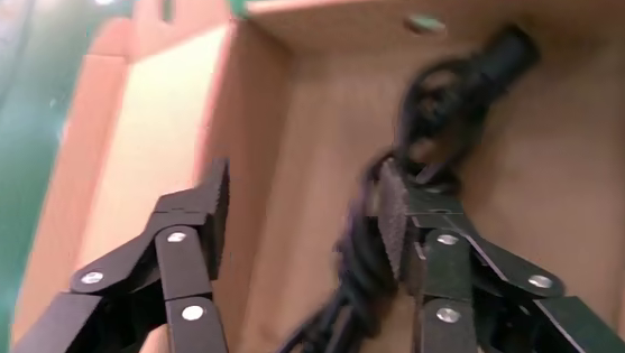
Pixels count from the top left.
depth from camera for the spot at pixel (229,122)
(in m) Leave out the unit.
0.254
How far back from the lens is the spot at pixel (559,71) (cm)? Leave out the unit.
20.7
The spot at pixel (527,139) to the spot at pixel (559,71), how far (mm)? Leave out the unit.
31
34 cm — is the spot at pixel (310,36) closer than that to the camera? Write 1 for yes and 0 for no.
1
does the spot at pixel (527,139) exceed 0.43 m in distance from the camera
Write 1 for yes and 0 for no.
0
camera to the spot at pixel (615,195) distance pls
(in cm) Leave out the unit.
19.1
